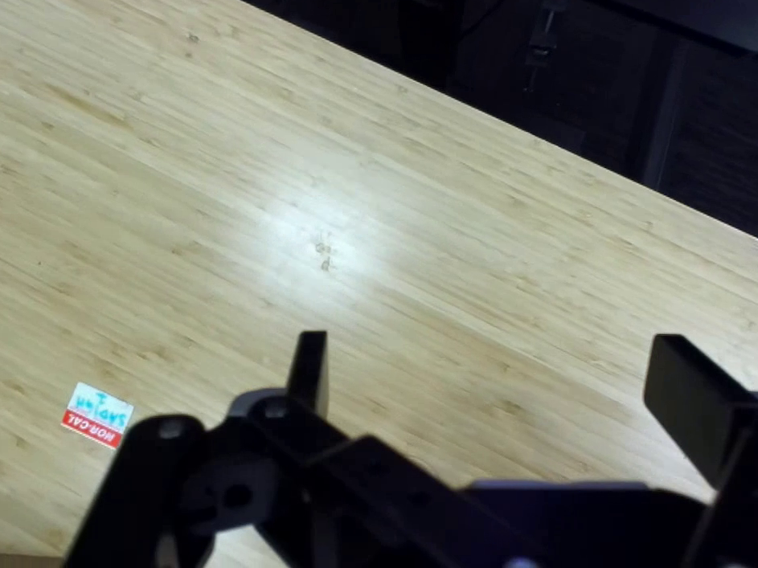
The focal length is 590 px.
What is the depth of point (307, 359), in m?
0.14
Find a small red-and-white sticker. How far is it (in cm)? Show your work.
Pixel: (97, 414)
Edges: (87, 436), (107, 394)
Apparent span = sqrt((107 - 87)^2 + (436 - 394)^2) = 47 px
True span ≈ 3.8 cm
Depth = focal length * true span / apparent span = 590 * 3.8 / 47 = 47.7 cm
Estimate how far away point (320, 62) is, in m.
0.46
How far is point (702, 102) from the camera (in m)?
1.11
